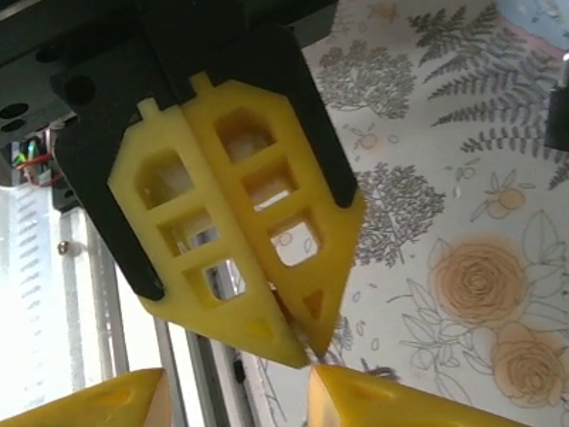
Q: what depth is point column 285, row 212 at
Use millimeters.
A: 111 mm
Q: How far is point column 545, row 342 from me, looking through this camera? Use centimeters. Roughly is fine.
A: 24 cm
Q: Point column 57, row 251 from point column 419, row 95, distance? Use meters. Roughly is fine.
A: 0.25 m
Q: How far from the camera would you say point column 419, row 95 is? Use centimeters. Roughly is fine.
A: 31 cm
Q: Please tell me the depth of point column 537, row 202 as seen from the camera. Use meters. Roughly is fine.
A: 0.26 m
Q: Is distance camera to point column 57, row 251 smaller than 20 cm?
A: no
